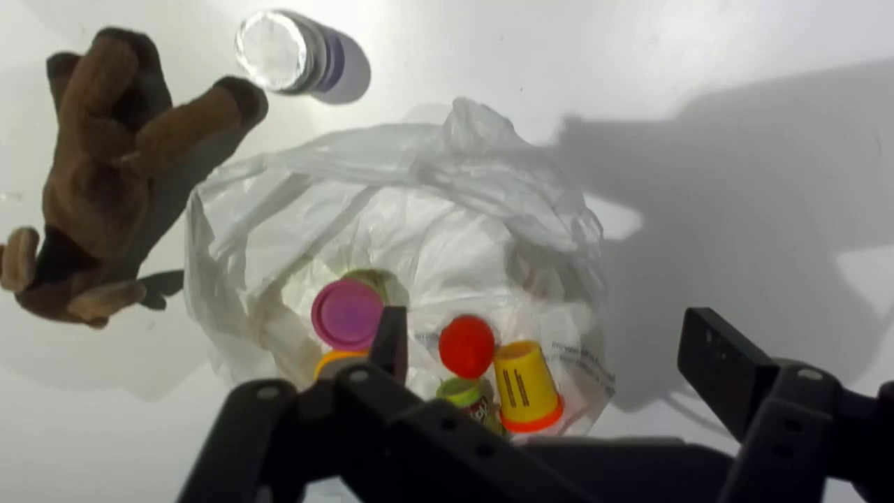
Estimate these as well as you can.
**Question:** If this picture were rotated 180 degrees, would the brown plush moose end up to the left or right of the orange lid at (524, 385)?
[A] left
[B] right
**Answer:** B

**Question:** In standard image pixel coordinates, would the check x(the purple lid at (348, 314)) < x(the brown plush moose) pass?
[A] no
[B] yes
**Answer:** A

**Question:** Is it false or true that the purple lid at (348, 314) lies on the side of the orange lid at (524, 385) opposite the right?
[A] true
[B] false
**Answer:** A

**Question:** If y counts upward from the bottom of the image, does max(y of the brown plush moose, y of the purple lid at (348, 314)) equal the y of the brown plush moose?
[A] yes
[B] no
**Answer:** A

